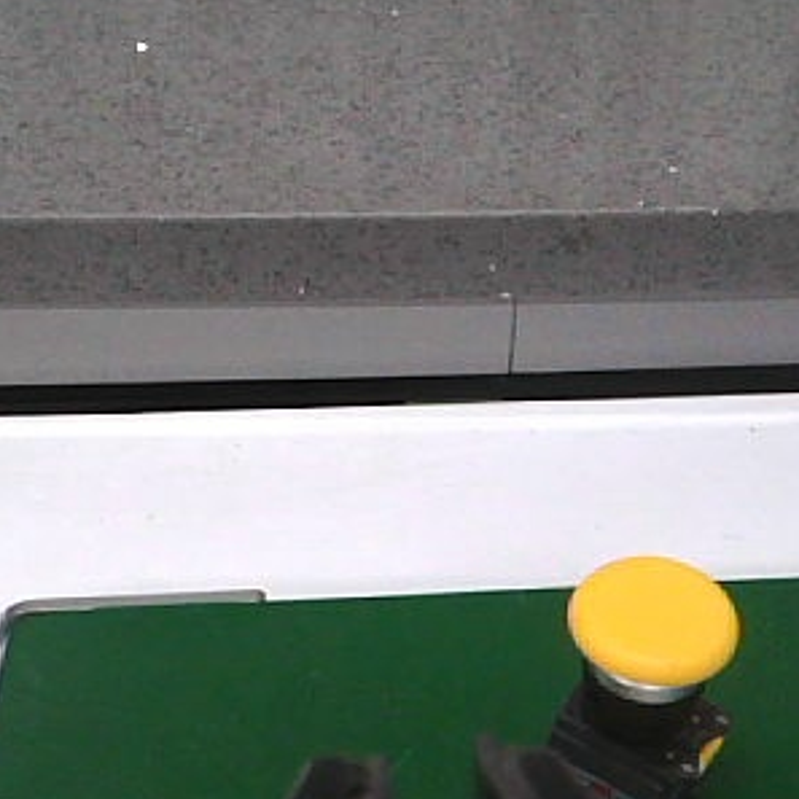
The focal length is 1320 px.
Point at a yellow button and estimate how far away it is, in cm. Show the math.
Location: (652, 620)
Edges: (568, 622), (738, 622)
Span in the image = 738 - 568 = 170 px
Real span ≈ 4.0 cm
Depth = focal length · real span / span in the image = 1320 · 4.0 / 170 = 31.1 cm
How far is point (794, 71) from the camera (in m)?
0.61
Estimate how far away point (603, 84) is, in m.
0.60
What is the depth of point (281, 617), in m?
0.40
